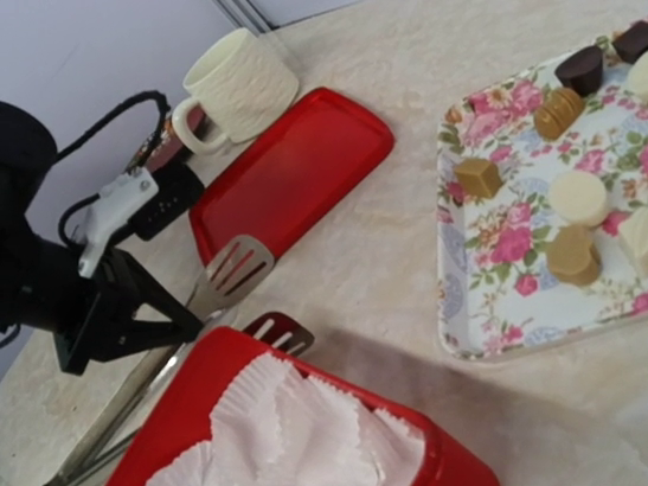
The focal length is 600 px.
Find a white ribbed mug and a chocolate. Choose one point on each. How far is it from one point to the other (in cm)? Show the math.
White ribbed mug: at (241, 83), depth ≈ 58.1 cm
Chocolate: at (581, 74), depth ≈ 34.3 cm
Gap across the image ≈ 26.8 cm
Depth gap = 58.1 - 34.3 = 23.8 cm
Straight-line distance = √(gap across the image² + depth gap²) = √(26.8² + 23.8²) = 35.8 cm
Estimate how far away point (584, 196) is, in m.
0.29
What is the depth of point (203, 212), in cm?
58.7
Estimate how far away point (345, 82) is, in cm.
57.8
